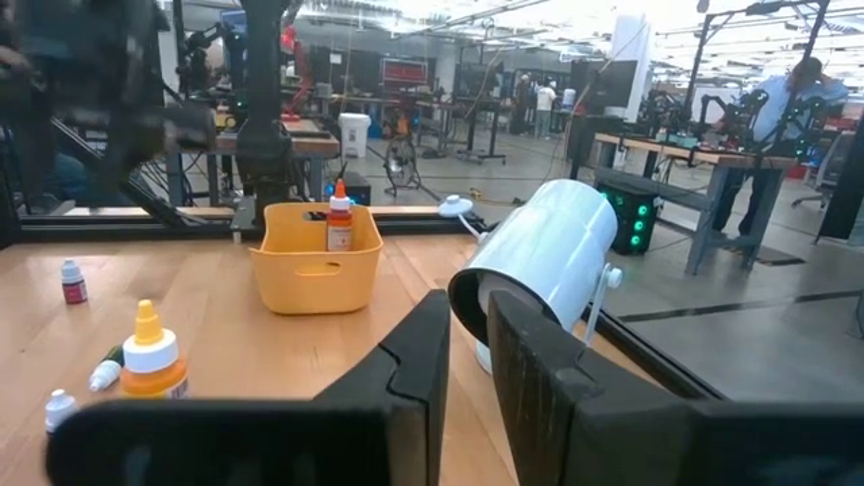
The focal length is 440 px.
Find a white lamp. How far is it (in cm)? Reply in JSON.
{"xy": [537, 261], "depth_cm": 34.6}
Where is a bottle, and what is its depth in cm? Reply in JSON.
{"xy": [154, 365], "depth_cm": 24.8}
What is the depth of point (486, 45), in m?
4.214
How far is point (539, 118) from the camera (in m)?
4.385
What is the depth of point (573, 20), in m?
4.152
